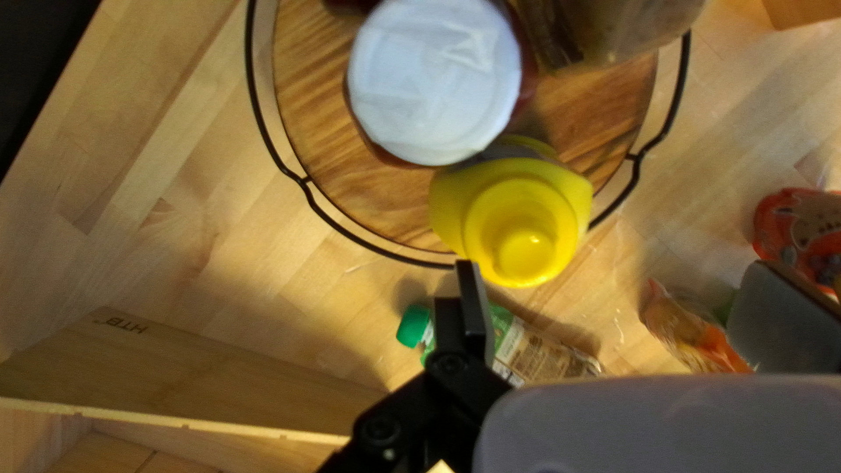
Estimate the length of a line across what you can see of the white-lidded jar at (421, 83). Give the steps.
Real size ≈ 5.4 cm
Endpoints: (347, 83), (521, 83)
Size in the image = 521 - 347 = 174 px
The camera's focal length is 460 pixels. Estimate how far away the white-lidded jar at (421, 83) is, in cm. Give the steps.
Depth = focal length · real size / size in the image = 460 · 5.4 / 174 = 14.3 cm
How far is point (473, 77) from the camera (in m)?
0.13
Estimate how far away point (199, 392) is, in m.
0.32
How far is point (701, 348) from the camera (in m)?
0.25
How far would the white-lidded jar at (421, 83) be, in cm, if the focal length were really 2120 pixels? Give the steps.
Depth = focal length · real size / size in the image = 2120 · 5.4 / 174 = 65.8 cm
